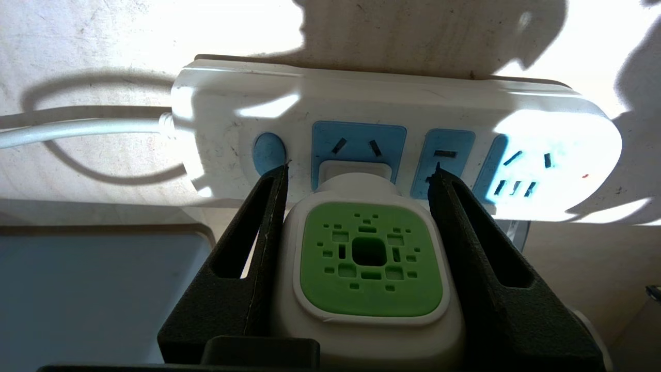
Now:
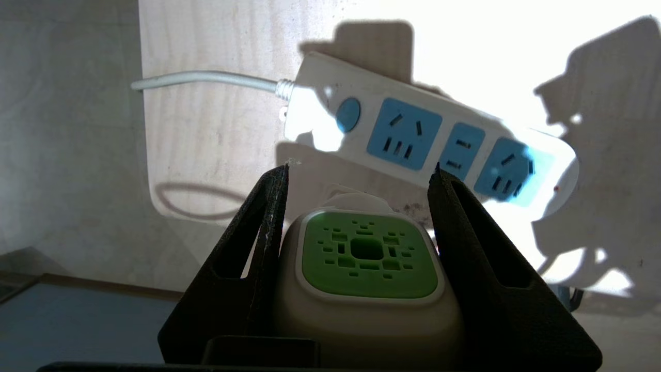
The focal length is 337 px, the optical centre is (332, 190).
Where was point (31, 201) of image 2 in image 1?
out of view
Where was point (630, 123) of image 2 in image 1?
out of view
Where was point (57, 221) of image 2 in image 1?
out of view
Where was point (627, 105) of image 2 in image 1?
out of view
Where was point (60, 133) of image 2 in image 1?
out of view
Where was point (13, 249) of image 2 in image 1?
out of view
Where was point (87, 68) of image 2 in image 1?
out of view
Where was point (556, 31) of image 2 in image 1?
out of view
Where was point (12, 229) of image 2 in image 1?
out of view
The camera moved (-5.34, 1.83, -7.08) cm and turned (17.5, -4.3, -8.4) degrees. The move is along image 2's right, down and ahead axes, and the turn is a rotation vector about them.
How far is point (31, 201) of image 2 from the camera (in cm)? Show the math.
Same point in image 1: out of view, so can't triangulate
Estimated depth ≈ 120.7 cm
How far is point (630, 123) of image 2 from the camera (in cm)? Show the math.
Same point in image 1: out of view, so can't triangulate
Estimated depth ≈ 21.1 cm
